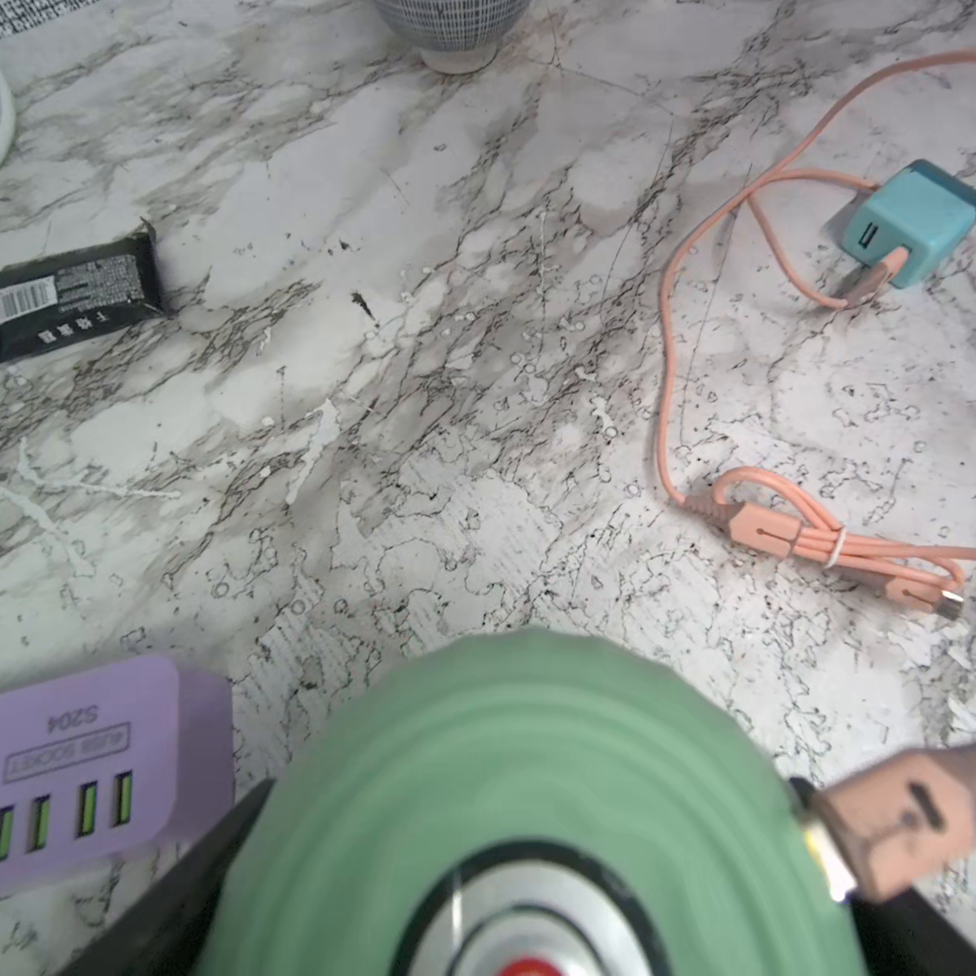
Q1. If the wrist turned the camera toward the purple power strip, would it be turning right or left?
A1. left

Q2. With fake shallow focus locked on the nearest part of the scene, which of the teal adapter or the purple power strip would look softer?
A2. the teal adapter

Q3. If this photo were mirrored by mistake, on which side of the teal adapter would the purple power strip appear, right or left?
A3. right

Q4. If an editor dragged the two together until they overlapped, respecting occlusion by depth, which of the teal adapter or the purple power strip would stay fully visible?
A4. the purple power strip

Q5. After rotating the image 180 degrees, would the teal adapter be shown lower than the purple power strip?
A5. yes

